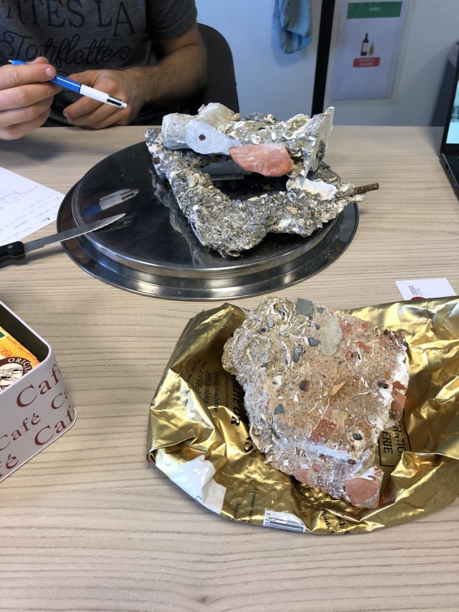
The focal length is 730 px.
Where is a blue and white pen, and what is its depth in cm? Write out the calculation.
Location: (80, 89)
Opposite edges: (8, 60), (126, 107)
Size in the image = sqrt((126 - 8)^2 + (107 - 60)^2) = 127 px
Physical size: about 15.4 cm
Depth = focal length * physical size / size in the image = 730 * 15.4 / 127 = 88.5 cm
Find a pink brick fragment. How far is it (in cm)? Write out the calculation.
Location: (263, 159)
Opposite edges: (229, 153), (293, 163)
Size in the image = sqrt((293 - 229)^2 + (163 - 153)^2) = 65 px
Physical size: about 6.9 cm
Depth = focal length * physical size / size in the image = 730 * 6.9 / 65 = 77.5 cm
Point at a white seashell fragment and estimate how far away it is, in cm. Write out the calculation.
Location: (312, 187)
Opposite edges: (287, 181), (335, 192)
Size in the image = sqrt((335 - 287)^2 + (192 - 181)^2) = 49 px
Physical size: about 5.3 cm
Depth = focal length * physical size / size in the image = 730 * 5.3 / 49 = 79.0 cm
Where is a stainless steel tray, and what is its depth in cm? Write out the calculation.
Location: (175, 244)
Opposite edges: (57, 215), (321, 269)
Size in the image = sqrt((321 - 57)^2 + (269 - 215)^2) = 269 px
Physical size: about 28.5 cm
Depth = focal length * physical size / size in the image = 730 * 28.5 / 269 = 77.3 cm
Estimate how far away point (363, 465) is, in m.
0.57
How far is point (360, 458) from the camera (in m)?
0.56
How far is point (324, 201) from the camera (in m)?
0.78
